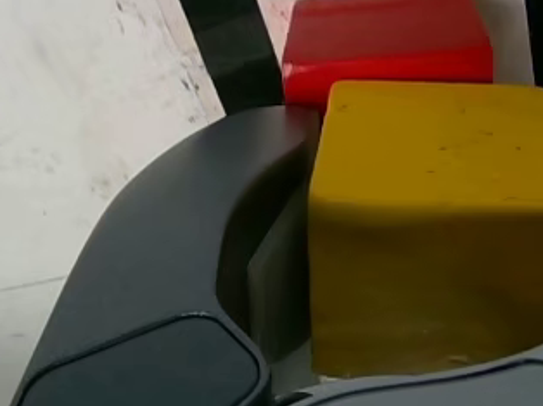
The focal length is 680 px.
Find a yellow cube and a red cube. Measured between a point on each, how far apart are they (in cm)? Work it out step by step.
Yellow cube: pixel (447, 225), depth ~ 9.6 cm
Red cube: pixel (386, 44), depth ~ 13.3 cm
Offset across the image ~ 3.4 cm
Depth offset = 13.3 - 9.6 = 3.7 cm
Straight-line distance = sqrt(offset across the image**2 + depth offset**2) = sqrt(3.4**2 + 3.7**2) = 5.0 cm
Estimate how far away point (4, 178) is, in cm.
19.6
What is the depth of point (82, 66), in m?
0.17
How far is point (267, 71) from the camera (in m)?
0.17
